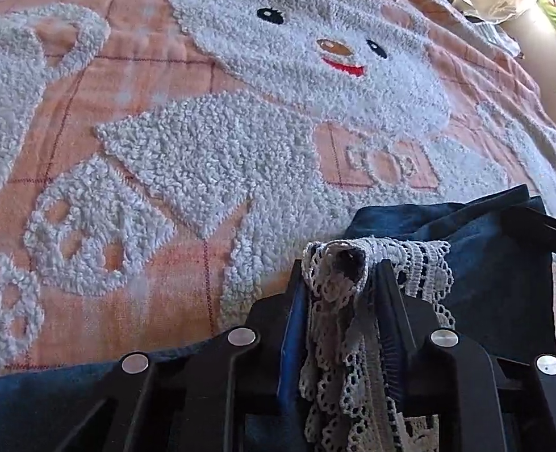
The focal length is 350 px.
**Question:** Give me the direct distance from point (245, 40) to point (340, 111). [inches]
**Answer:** 3.4

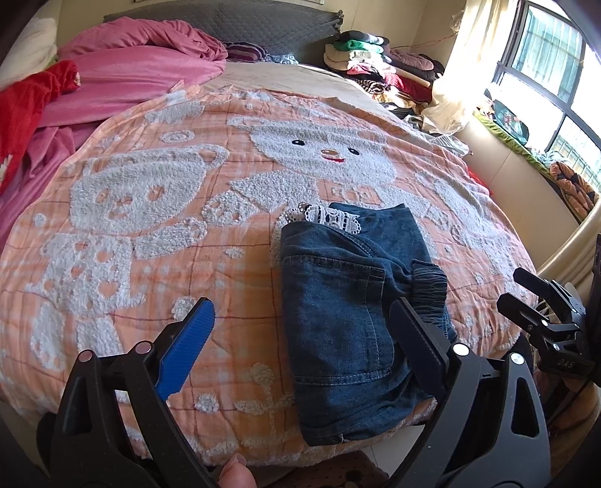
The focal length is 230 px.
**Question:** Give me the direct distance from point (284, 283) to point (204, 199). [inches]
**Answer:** 6.3

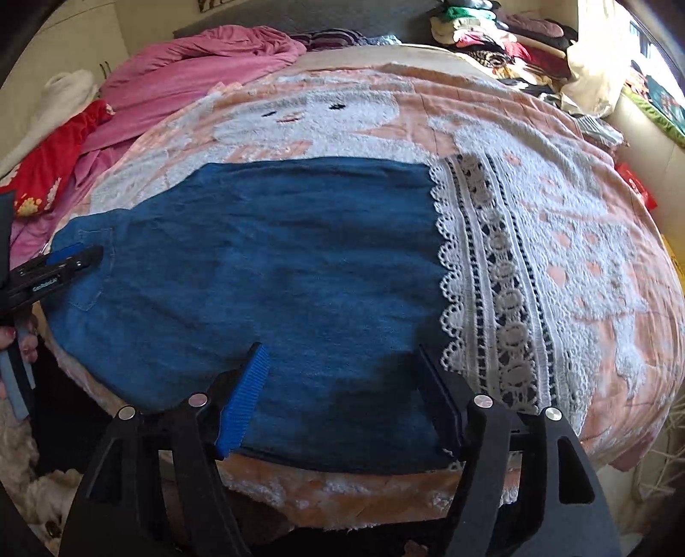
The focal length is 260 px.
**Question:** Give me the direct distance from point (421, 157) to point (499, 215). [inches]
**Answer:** 4.4

